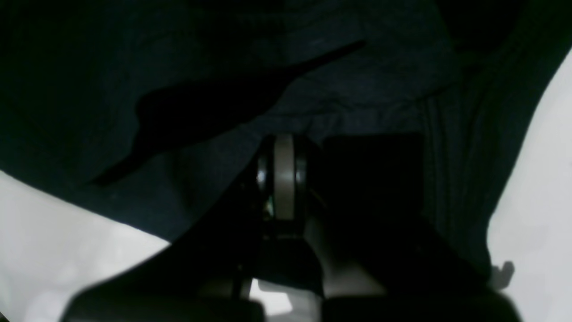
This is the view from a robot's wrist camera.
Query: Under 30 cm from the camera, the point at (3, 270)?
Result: Yes.
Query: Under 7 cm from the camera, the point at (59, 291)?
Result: No.
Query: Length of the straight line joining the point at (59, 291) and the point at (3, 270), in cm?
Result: 4 cm.
